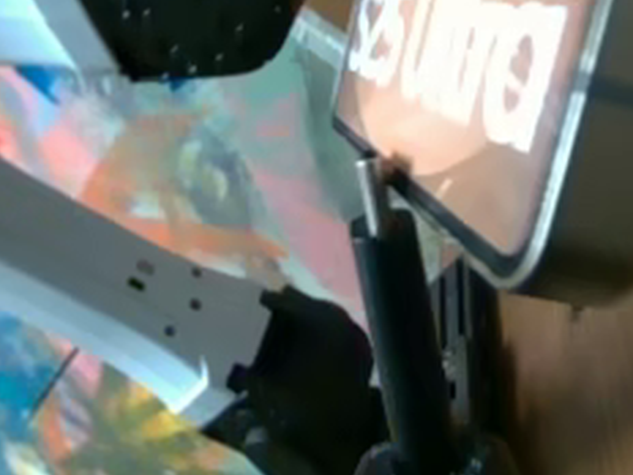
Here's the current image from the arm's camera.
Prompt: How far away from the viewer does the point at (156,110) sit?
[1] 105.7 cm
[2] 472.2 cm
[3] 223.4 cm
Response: [1] 105.7 cm

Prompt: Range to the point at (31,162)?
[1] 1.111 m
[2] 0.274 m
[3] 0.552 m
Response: [1] 1.111 m

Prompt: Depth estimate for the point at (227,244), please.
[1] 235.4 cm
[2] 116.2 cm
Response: [2] 116.2 cm

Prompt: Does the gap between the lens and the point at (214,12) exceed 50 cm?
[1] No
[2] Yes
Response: [1] No

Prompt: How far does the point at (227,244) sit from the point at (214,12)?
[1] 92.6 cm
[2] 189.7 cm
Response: [1] 92.6 cm

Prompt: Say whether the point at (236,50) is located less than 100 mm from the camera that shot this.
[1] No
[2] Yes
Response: [1] No

